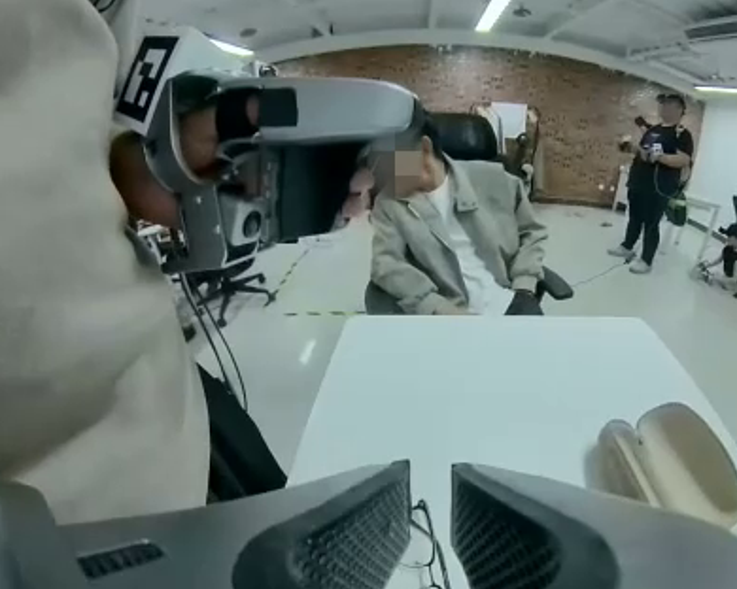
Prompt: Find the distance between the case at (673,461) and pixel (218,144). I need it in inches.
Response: approx 19.9 in

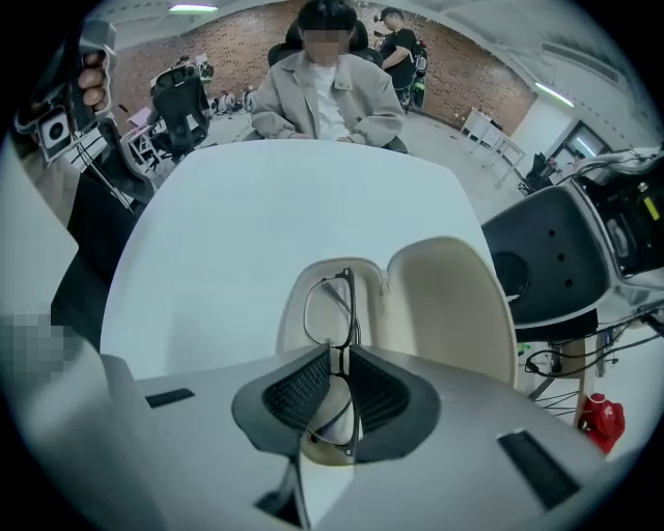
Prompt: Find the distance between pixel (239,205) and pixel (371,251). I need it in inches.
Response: approx 7.0 in

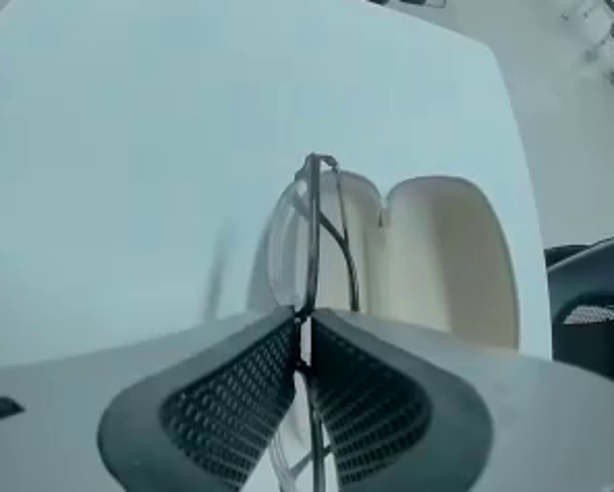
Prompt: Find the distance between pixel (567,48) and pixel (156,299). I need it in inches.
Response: approx 128.2 in

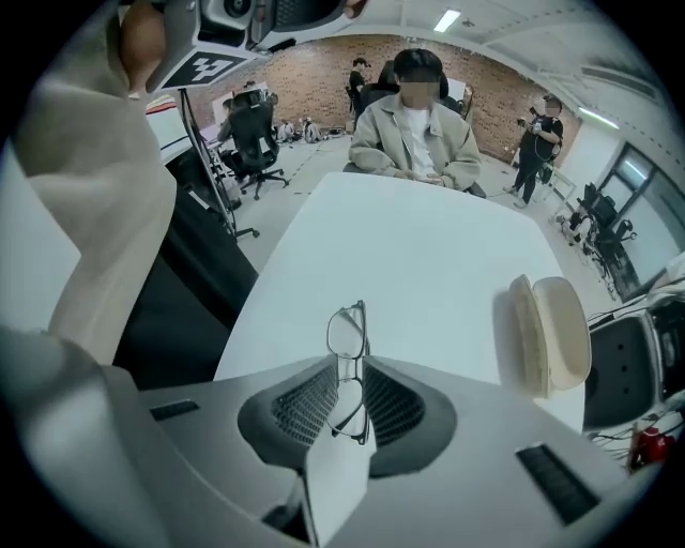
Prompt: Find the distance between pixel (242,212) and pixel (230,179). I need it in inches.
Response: approx 42.4 in

